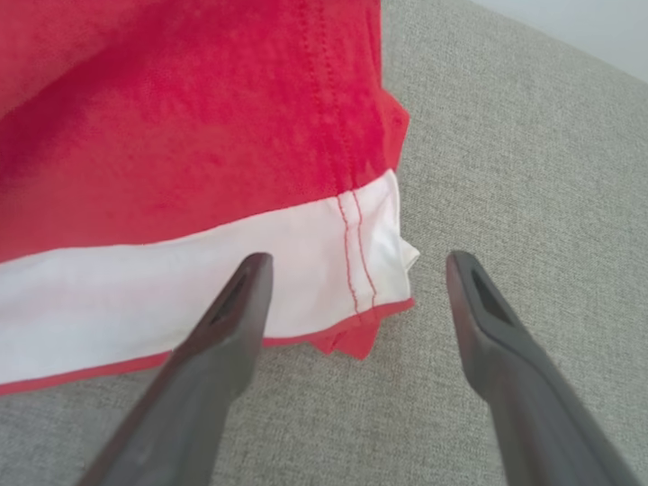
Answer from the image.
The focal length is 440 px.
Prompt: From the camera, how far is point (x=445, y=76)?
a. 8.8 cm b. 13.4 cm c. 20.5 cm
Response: c

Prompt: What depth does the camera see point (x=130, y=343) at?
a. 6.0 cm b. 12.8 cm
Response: b

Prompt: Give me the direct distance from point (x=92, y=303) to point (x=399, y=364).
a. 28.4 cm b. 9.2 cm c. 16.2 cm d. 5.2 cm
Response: b

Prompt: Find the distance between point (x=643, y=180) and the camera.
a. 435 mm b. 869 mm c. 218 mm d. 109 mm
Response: c

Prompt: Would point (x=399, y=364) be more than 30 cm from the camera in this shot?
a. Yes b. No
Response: b

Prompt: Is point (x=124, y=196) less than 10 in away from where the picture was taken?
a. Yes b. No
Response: a

